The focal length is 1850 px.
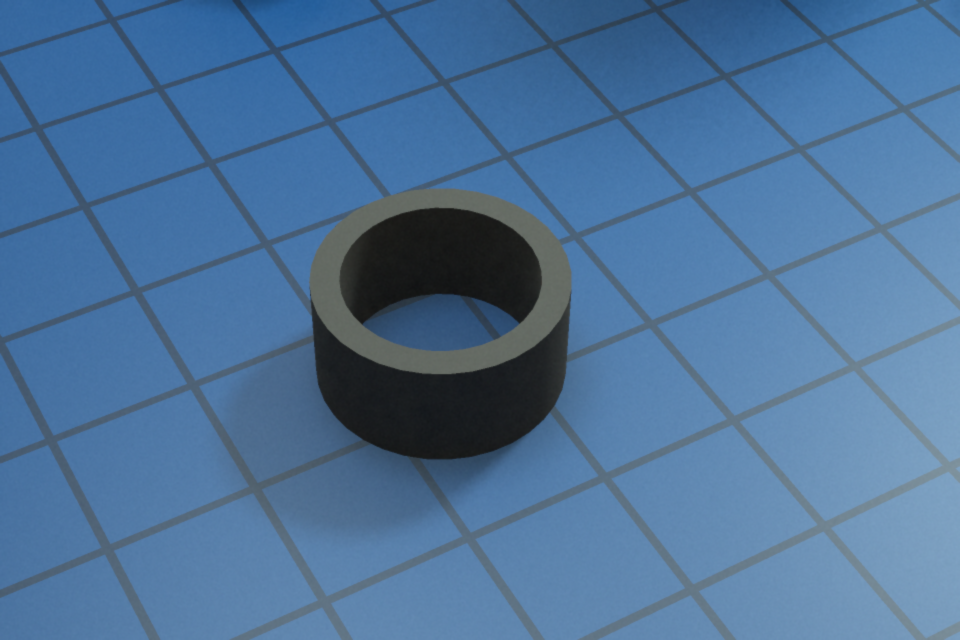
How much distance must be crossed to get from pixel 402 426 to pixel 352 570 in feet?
0.190

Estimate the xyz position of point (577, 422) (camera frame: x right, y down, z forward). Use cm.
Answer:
(3.7, 3.9, 70.9)

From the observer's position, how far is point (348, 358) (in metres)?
0.674

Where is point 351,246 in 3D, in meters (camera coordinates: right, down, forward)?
(-0.049, -0.028, 0.706)

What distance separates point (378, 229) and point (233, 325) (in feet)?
0.245

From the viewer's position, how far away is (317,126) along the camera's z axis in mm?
827

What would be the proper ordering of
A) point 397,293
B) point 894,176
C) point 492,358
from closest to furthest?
point 492,358
point 397,293
point 894,176

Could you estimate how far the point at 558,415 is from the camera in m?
0.711

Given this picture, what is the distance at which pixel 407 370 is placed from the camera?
66.2 centimetres

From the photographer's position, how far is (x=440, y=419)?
67.9cm

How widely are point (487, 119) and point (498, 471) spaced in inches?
7.97

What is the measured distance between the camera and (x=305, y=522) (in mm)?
674

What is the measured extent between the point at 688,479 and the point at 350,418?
129 mm

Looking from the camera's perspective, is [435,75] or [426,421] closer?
[426,421]

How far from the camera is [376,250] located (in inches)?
28.49

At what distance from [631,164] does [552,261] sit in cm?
12.6

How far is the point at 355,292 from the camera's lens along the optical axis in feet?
2.380

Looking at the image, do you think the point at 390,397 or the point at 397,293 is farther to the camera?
the point at 397,293

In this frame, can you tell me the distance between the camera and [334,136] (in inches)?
32.38

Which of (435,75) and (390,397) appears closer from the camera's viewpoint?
(390,397)

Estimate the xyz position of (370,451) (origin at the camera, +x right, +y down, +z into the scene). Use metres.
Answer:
(-0.041, 0.050, 0.698)

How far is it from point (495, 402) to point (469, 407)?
0.010 meters

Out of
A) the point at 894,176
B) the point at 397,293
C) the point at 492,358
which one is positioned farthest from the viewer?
the point at 894,176
